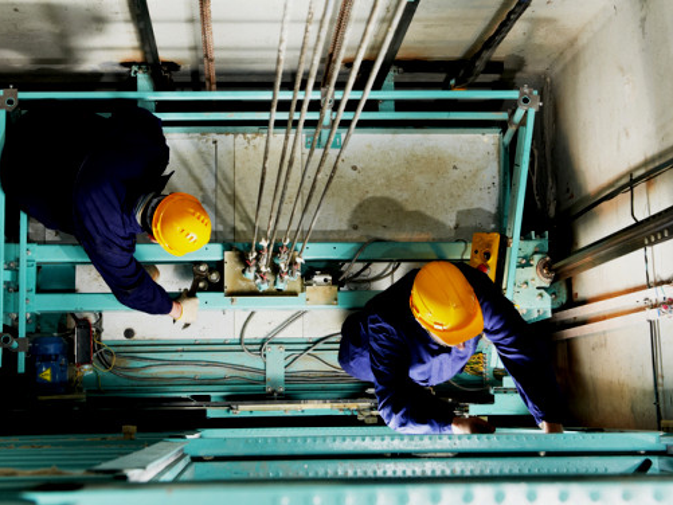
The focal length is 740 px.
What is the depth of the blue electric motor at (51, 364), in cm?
390.0
